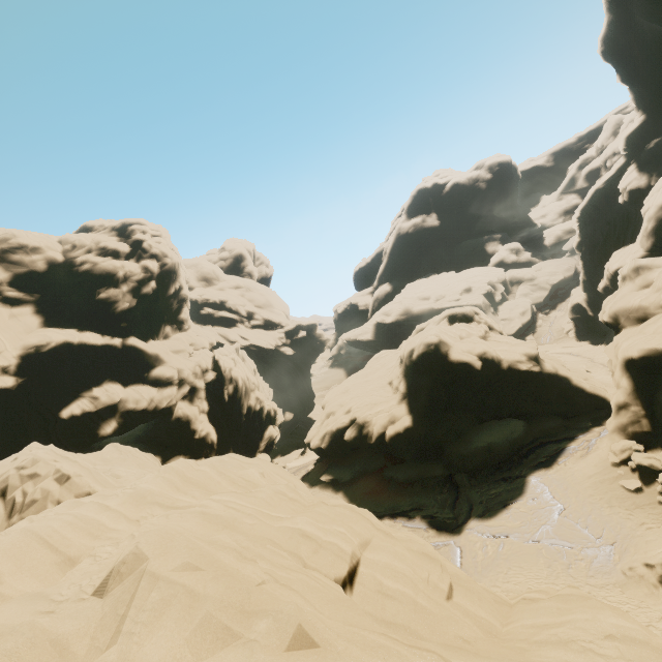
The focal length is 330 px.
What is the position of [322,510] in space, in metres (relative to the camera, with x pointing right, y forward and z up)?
(-0.29, 10.89, -5.90)

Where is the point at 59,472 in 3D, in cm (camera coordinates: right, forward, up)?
(-1462, 1783, -760)

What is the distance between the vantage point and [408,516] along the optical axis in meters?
24.9

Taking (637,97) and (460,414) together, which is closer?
(460,414)

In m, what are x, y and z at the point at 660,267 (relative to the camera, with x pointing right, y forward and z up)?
(24.32, 24.44, 4.70)

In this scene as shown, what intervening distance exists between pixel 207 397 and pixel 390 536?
30.2 meters

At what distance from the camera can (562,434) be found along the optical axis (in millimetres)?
27078

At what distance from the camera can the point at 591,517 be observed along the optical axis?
18797 mm

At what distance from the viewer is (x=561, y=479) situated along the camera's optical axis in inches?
885

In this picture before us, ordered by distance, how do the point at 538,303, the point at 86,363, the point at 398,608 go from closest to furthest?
1. the point at 398,608
2. the point at 86,363
3. the point at 538,303

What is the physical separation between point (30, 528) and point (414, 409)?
84.2ft

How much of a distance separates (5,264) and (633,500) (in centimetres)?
5585

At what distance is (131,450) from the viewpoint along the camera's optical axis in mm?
27703

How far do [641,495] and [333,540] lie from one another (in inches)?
770

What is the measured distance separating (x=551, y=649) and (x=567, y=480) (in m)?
17.8

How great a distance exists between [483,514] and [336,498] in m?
13.2

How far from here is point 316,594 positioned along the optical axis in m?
6.00

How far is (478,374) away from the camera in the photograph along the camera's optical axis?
1110 inches

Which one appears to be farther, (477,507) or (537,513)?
(477,507)

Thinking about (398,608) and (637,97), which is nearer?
(398,608)

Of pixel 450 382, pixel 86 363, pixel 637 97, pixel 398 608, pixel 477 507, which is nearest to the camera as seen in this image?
pixel 398 608

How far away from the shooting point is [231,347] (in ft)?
149

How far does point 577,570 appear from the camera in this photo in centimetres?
1625
